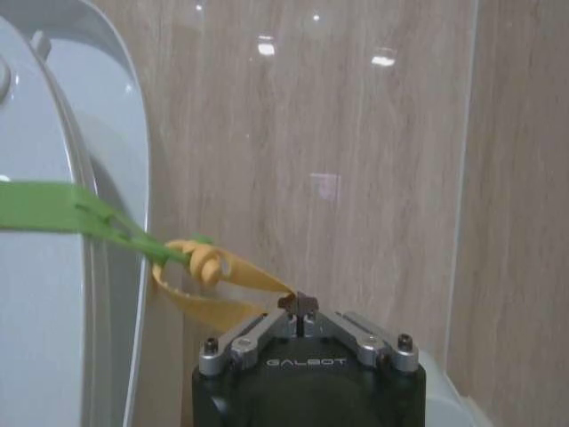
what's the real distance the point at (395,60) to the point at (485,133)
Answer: 0.163 m.
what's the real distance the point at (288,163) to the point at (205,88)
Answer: 0.169 m.
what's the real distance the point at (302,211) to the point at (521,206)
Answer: 0.285 m.
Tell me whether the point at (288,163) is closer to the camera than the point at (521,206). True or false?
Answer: False.
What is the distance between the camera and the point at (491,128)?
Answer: 0.390 m.
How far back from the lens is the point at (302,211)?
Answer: 0.480 m.
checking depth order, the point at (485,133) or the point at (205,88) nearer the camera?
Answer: The point at (485,133).
